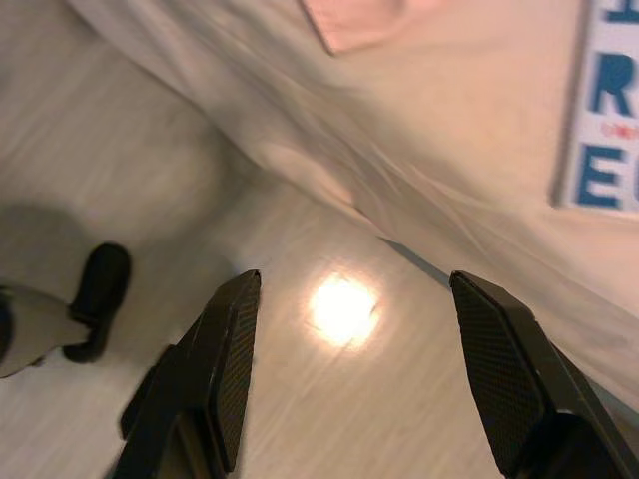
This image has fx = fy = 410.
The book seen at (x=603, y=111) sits 241 millimeters from the camera.
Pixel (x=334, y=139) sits 262 millimeters from the camera.
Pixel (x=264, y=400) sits 686 millimeters from the camera.
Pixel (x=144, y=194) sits 662 millimeters from the camera.
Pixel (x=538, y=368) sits 71 millimeters from the camera.
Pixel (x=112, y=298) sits 640 millimeters from the camera.
